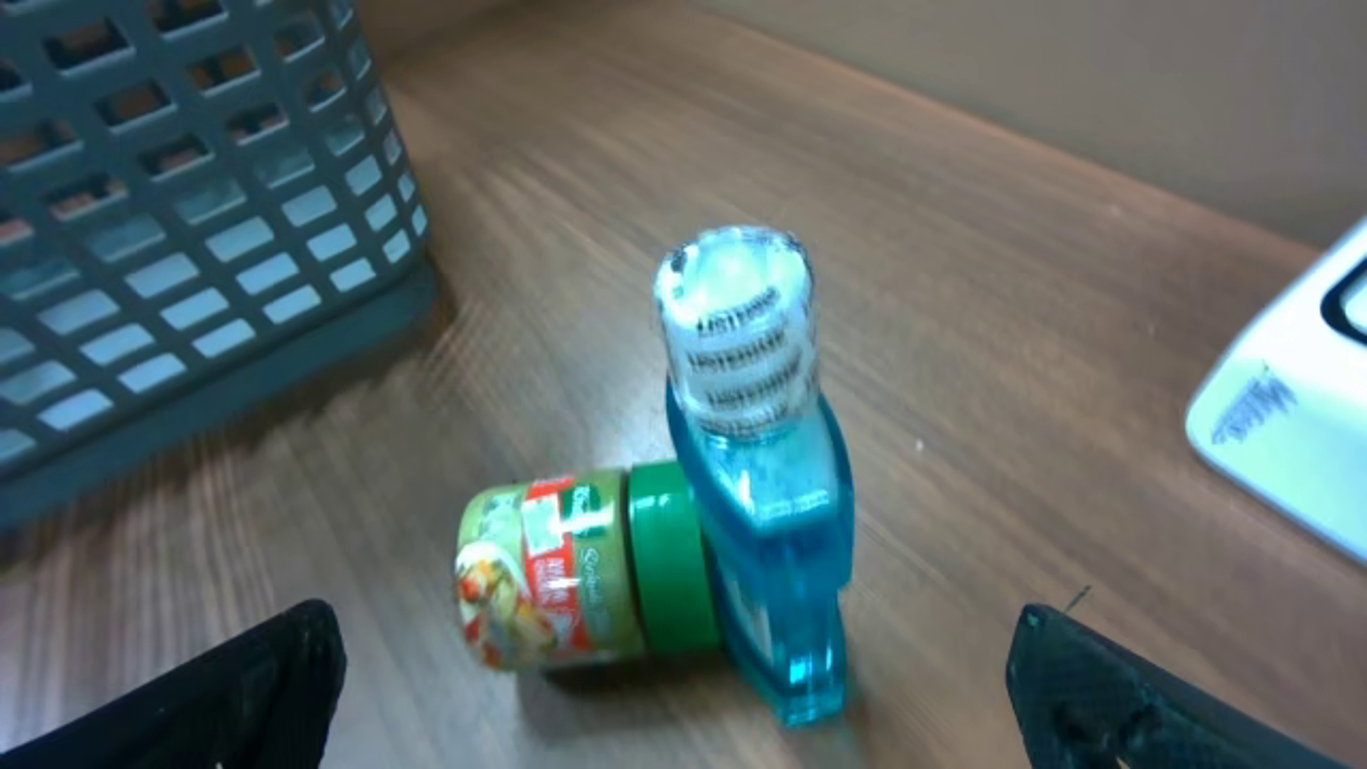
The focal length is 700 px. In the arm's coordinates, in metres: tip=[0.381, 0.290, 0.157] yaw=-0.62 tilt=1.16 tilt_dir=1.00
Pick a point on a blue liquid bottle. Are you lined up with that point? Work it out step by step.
Blue liquid bottle: at (752, 471)
Spot straight below the gripper: below the image
Offset right in the image ≈ 0.013 m
Offset up in the image ≈ 0.049 m
Image right, in the arm's axes = (cos(yaw), sin(yaw)) = (cos(-0.62), sin(-0.62)) = (0.814, -0.581)
Image up, in the arm's axes = (-sin(yaw), cos(yaw)) = (0.581, 0.814)
Move = offset right · image right + offset up · image up = 0.013 · (0.814, -0.581) + 0.049 · (0.581, 0.814) = (0.039, 0.032) m
Goal = tip + move = (0.381, 0.290) + (0.039, 0.032) = (0.420, 0.322) m
Distance to move = √(0.039² + 0.032²) = 0.050 m
Lined up (within 0.02 m)? 0.050 ≥ 0.02, so no
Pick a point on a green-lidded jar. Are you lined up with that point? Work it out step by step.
Green-lidded jar: at (577, 567)
Spot straight below the gripper: below the image
Offset right in the image ≈ -0.045 m
Offset up in the image ≈ 0.066 m
Image right, in the arm's axes = (cos(yaw), sin(yaw)) = (cos(-0.62), sin(-0.62)) = (0.814, -0.581)
Image up, in the arm's axes = (-sin(yaw), cos(yaw)) = (0.581, 0.814)
Move = offset right · image right + offset up · image up = -0.045 · (0.814, -0.581) + 0.066 · (0.581, 0.814) = (0.002, 0.080) m
Goal = tip + move = (0.381, 0.290) + (0.002, 0.080) = (0.383, 0.370) m
Distance to move = √(0.002² + 0.080²) = 0.080 m
Lined up (within 0.02 m)? 0.080 ≥ 0.02, so no
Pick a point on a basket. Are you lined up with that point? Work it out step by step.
Basket: at (193, 214)
Spot straight below the gripper: below the image
Offset right in the image ≈ -0.225 m
Offset up in the image ≈ 0.223 m
Image right, in the arm's axes = (cos(yaw), sin(yaw)) = (cos(-0.62), sin(-0.62)) = (0.814, -0.581)
Image up, in the arm's axes = (-sin(yaw), cos(yaw)) = (0.581, 0.814)
Move = offset right · image right + offset up · image up = -0.225 · (0.814, -0.581) + 0.223 · (0.581, 0.814) = (-0.054, 0.312) m
Goal = tip + move = (0.381, 0.290) + (-0.054, 0.312) = (0.327, 0.602) m
Distance to move = √((-0.054)² + 0.312²) = 0.317 m
Lined up (within 0.02 m)? 0.317 ≥ 0.02, so no
